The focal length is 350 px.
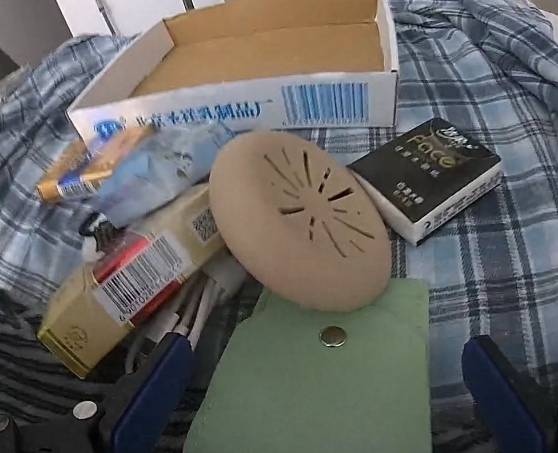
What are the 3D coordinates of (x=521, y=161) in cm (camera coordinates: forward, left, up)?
(16.3, -13.6, 3.9)

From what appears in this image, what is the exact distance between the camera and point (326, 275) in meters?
0.109

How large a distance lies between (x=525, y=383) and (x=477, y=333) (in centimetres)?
5.7

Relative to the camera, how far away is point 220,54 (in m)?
0.309

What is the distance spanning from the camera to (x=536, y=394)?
60mm

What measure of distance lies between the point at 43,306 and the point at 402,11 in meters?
0.401

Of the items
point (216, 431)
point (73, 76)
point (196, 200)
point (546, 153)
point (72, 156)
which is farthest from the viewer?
point (73, 76)

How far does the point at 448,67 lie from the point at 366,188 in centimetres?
16.4

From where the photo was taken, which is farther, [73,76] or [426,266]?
[73,76]

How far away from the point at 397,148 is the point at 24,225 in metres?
0.281

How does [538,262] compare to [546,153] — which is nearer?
[538,262]

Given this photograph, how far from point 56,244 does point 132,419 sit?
181 mm

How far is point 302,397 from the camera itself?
0.323ft

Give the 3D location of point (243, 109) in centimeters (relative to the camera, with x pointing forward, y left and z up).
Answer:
(20.6, 2.3, 7.1)

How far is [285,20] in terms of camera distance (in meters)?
0.313

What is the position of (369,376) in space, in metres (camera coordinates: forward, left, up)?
(0.100, -0.027, -0.047)

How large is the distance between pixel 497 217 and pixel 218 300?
13.6 cm

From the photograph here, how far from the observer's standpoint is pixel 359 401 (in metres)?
0.094

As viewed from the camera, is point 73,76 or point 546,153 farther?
point 73,76

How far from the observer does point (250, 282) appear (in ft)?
0.517

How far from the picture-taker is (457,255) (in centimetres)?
14.2

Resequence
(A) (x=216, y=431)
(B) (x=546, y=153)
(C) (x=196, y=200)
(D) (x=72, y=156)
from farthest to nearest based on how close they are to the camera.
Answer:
(D) (x=72, y=156) → (B) (x=546, y=153) → (C) (x=196, y=200) → (A) (x=216, y=431)

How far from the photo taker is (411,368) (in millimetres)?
100
